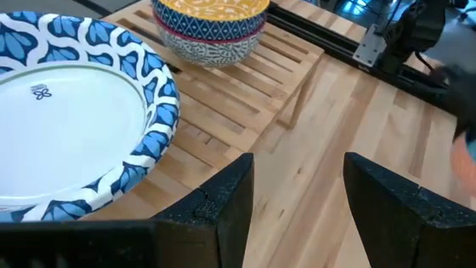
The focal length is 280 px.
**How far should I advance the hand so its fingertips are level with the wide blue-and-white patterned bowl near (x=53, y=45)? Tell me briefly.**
Approximately 145 millimetres.

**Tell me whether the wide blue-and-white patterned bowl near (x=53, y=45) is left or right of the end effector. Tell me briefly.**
Left for the wide blue-and-white patterned bowl near (x=53, y=45).

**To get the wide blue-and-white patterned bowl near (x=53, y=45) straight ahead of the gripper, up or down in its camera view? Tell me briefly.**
Direction: up.

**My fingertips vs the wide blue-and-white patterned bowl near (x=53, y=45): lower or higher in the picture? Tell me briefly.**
The fingertips are lower in the picture.

